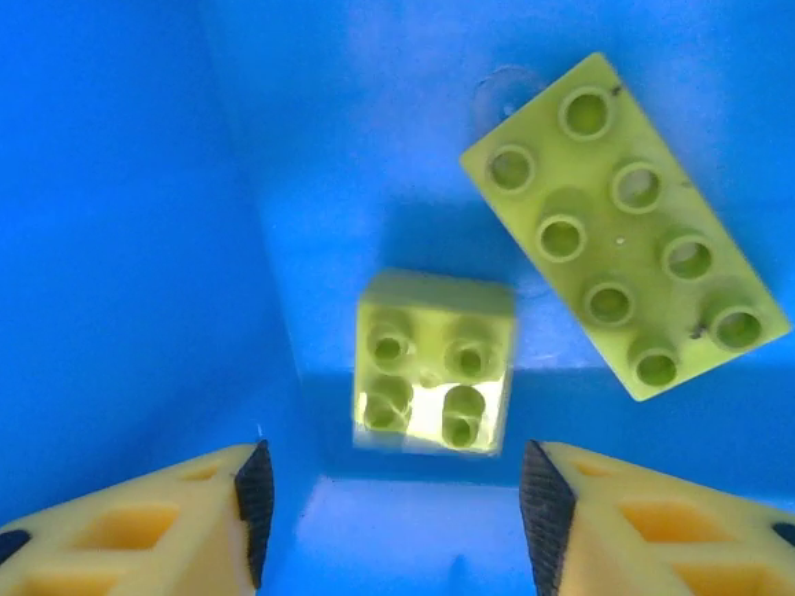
Which side of centre would the blue bin at pixel [210, 129] appear on in a copy of this photo wrongly mirrored left-to-right once, left or right? -> right
If the image were cropped to keep only x < width / 2, would the lime green brick at pixel [577, 173] be cut out? -> yes
